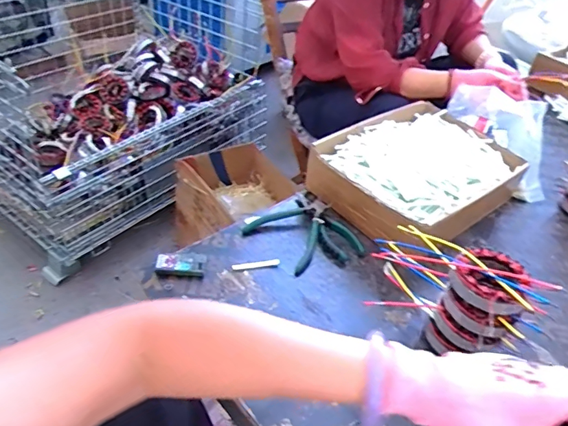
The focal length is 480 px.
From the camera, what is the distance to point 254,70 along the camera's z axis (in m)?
1.659

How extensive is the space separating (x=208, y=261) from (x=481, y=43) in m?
0.928

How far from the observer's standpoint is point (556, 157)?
1028 millimetres

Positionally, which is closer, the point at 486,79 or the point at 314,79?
the point at 486,79

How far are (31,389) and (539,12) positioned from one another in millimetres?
1757

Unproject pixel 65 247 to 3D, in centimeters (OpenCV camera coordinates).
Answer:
(-58.2, 9.2, 127.0)

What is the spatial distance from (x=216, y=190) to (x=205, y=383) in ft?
3.658

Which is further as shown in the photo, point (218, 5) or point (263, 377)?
point (218, 5)

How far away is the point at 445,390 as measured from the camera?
306 millimetres

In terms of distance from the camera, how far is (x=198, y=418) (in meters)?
0.555

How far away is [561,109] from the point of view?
1.158 metres

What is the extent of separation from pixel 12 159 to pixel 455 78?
3.855ft

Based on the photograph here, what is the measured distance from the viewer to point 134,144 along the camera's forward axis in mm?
1317

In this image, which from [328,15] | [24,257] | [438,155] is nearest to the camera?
[438,155]

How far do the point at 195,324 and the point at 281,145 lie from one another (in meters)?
1.501

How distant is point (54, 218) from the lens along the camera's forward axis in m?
1.228

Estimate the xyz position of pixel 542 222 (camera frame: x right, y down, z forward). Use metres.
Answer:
(0.459, 0.017, 0.848)

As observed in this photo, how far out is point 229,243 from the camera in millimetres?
721

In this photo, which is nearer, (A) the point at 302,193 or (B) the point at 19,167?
(A) the point at 302,193

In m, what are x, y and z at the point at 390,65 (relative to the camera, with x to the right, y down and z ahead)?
(0.229, -0.316, 1.022)

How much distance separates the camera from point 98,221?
131.7 centimetres

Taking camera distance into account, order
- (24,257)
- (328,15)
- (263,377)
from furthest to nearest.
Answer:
(24,257) → (328,15) → (263,377)

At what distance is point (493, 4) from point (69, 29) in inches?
67.23
